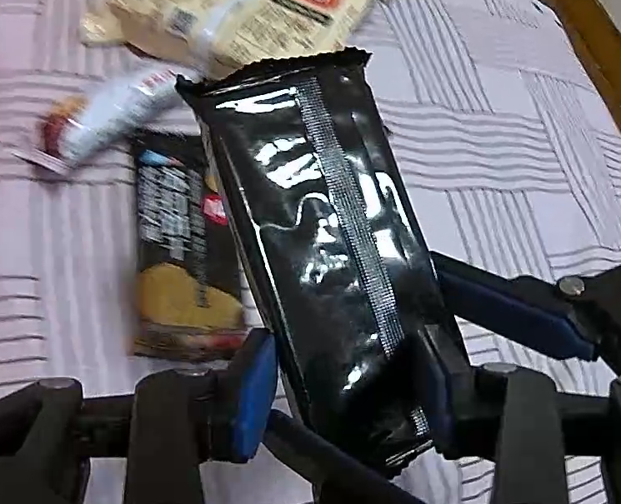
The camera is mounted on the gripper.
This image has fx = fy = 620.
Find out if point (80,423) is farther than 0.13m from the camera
no
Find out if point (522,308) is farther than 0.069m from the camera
yes
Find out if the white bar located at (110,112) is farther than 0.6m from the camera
no
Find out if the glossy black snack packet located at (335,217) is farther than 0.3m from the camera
no
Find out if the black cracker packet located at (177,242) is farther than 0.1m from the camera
yes
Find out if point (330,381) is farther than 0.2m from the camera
no
